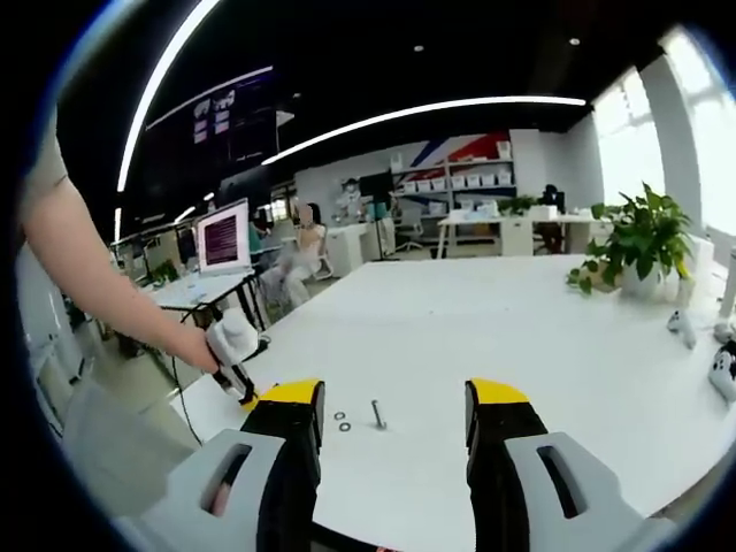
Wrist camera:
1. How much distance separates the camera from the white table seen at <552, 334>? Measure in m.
0.459 meters
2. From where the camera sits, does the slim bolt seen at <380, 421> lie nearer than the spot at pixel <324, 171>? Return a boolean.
True
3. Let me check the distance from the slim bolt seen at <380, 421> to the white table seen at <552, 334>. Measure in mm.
423 millimeters
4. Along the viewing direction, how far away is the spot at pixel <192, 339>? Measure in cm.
25.6 centimeters
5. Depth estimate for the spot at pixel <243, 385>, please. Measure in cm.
32.1 centimeters
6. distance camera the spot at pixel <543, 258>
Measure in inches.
39.6 inches
